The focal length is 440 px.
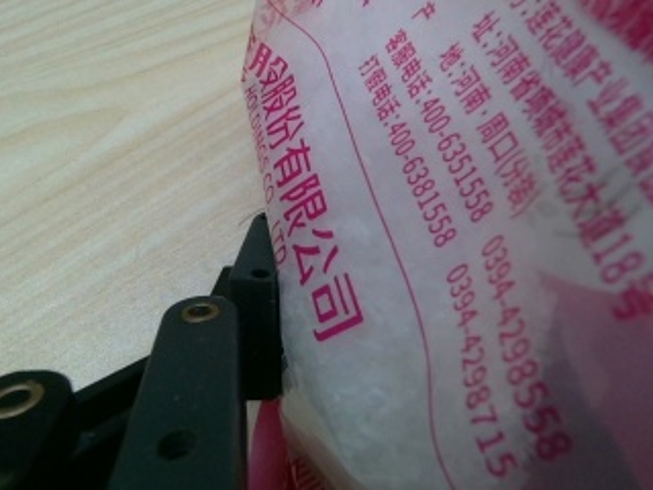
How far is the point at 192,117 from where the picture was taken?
0.142m

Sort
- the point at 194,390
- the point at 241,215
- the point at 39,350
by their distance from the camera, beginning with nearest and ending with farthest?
the point at 194,390 → the point at 39,350 → the point at 241,215

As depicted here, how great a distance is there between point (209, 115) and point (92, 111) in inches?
1.45

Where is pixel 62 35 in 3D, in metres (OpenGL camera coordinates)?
(-0.095, 0.075, -0.161)

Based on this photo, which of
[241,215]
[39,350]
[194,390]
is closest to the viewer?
[194,390]

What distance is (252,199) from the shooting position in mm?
127

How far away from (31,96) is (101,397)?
121mm

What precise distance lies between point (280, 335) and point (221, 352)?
1.7cm

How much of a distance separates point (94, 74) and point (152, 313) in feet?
0.304

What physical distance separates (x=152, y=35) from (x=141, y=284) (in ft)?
0.332

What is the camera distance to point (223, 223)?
123 millimetres

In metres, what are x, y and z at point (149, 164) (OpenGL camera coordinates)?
(-0.052, 0.024, -0.132)

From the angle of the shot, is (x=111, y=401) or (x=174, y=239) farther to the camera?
(x=174, y=239)

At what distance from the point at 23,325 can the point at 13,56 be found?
10.3 centimetres

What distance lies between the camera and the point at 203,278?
0.114 metres

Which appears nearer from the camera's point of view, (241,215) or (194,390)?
(194,390)

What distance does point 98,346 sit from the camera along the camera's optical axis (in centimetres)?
10.4

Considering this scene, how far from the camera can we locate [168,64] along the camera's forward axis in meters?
0.155

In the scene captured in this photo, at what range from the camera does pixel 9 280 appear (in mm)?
112

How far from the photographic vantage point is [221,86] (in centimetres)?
15.0

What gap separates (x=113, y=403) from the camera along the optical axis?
7.0cm

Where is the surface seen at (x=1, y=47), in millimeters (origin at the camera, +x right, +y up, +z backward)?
(-113, 69, -156)

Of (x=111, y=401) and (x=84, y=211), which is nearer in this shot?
(x=111, y=401)
